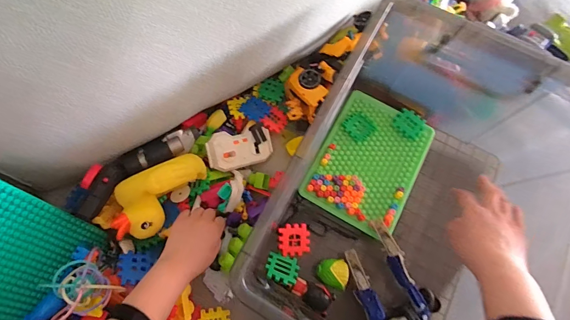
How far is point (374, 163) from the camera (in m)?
0.63
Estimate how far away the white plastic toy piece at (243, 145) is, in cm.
63.6
